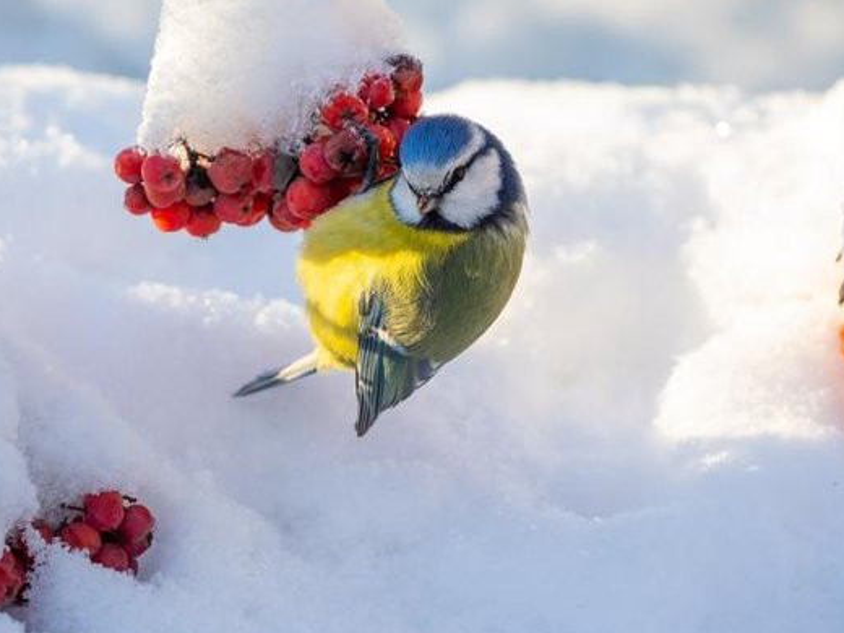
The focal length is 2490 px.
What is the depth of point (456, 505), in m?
0.803
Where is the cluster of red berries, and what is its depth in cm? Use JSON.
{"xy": [17, 555], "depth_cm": 72.5}
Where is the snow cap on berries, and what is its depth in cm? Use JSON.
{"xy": [271, 12], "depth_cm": 74.3}
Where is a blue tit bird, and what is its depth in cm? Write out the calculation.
Position in the image: (413, 265)
Edge pixels: (247, 395), (494, 135)
Apparent size = √((494 − 247)² + (395 − 135)²) = 359 px
Actual size ≈ 11.5 cm
Depth = focal length × actual size / apparent size = 2490 × 11.5 / 359 = 79.8 cm
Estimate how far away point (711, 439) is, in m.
0.844
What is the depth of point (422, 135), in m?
0.755
